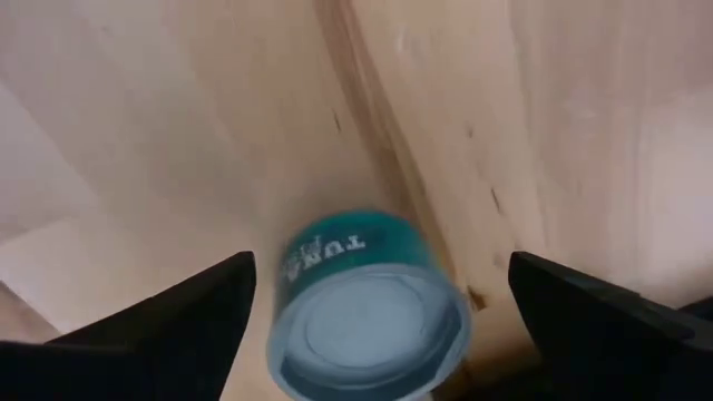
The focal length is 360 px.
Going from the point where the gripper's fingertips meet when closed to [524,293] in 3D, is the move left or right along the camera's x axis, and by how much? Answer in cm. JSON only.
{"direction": "right", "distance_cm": 3.6}

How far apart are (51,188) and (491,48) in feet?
0.455

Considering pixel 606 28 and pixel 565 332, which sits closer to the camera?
pixel 565 332

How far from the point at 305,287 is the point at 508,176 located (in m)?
0.080

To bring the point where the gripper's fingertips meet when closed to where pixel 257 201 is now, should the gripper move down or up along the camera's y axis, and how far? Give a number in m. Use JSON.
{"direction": "up", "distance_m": 0.019}

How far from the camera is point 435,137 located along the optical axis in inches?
4.63

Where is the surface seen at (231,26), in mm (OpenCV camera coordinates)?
(-33, -47, 96)

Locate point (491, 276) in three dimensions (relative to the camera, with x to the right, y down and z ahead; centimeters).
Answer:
(5.6, 3.0, 14.6)

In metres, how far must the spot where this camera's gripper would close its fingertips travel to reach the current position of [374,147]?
0.037

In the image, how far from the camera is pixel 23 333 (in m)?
0.125

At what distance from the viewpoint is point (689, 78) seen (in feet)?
0.399

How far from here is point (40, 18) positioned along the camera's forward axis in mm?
89

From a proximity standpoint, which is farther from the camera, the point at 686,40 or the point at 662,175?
the point at 662,175

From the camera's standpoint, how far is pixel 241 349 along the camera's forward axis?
0.143 metres

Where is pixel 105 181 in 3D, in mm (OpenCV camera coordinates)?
(-75, -7, 108)

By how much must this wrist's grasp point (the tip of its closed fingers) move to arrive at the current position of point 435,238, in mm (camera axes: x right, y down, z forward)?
(20, -5, 25)

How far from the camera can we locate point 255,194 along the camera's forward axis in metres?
0.117

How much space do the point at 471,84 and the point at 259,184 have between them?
0.074 metres

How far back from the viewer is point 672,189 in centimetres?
14.1

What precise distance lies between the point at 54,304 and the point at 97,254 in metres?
0.027

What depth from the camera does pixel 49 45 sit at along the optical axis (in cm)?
9.2

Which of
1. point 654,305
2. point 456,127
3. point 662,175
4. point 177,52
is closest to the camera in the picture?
point 654,305

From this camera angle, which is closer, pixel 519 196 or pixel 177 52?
pixel 177 52

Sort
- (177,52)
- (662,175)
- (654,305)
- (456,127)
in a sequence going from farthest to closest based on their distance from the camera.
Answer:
(662,175)
(456,127)
(177,52)
(654,305)

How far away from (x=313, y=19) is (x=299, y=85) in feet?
0.059

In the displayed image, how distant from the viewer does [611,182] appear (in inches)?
5.31

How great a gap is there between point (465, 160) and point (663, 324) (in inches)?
2.82
